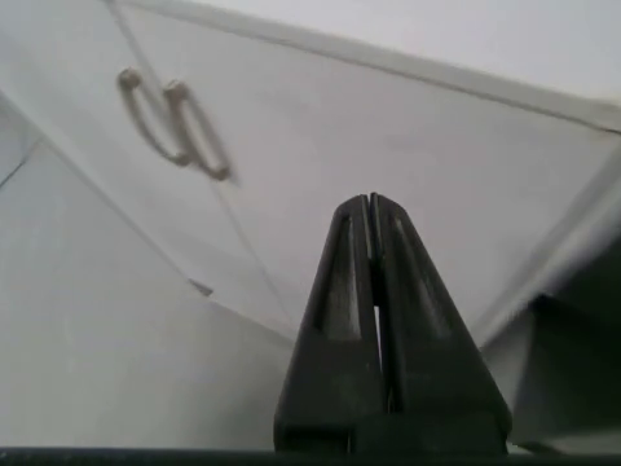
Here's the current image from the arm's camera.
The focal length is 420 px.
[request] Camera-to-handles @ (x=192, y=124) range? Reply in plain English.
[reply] By my estimate, the handles @ (x=192, y=124) are 36.2 cm from the camera.
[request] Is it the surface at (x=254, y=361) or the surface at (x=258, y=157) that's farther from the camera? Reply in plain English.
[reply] Comparing the surface at (x=254, y=361) with the surface at (x=258, y=157), the object at greater depth is the surface at (x=254, y=361).
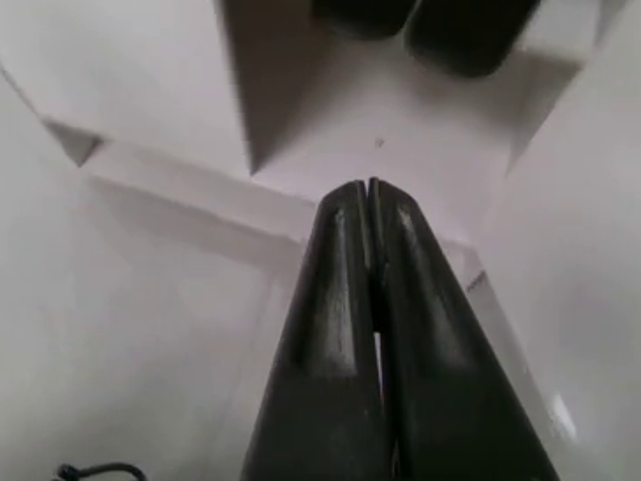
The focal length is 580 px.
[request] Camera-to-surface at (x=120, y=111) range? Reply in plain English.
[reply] By my estimate, the surface at (x=120, y=111) is 64.4 cm from the camera.
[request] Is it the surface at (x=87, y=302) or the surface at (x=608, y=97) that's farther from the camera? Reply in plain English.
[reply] Comparing the surface at (x=87, y=302) with the surface at (x=608, y=97), the object at greater depth is the surface at (x=87, y=302).
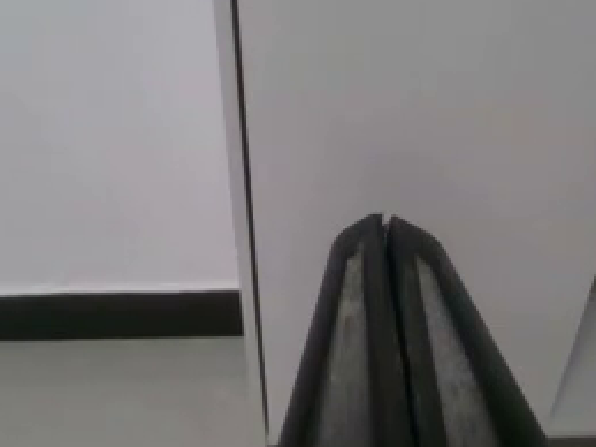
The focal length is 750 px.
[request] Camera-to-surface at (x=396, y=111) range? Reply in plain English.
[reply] By my estimate, the surface at (x=396, y=111) is 50.8 cm from the camera.
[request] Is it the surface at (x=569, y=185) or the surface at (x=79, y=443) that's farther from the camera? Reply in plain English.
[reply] Comparing the surface at (x=569, y=185) with the surface at (x=79, y=443), the object at greater depth is the surface at (x=79, y=443).
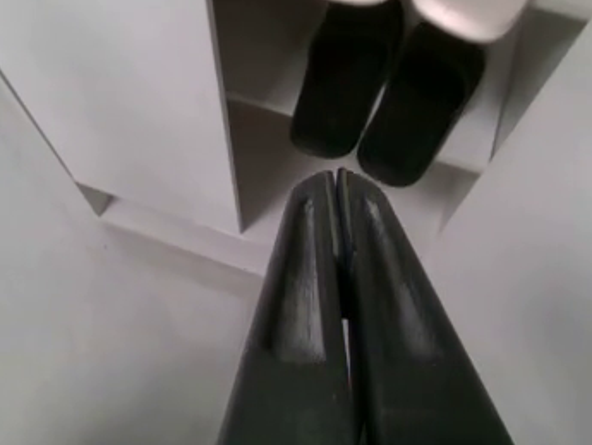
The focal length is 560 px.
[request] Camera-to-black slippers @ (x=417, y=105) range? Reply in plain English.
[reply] By my estimate, the black slippers @ (x=417, y=105) are 66.3 cm from the camera.
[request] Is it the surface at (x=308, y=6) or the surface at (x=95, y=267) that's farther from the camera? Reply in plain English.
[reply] Comparing the surface at (x=308, y=6) with the surface at (x=95, y=267), the object at greater depth is the surface at (x=95, y=267).
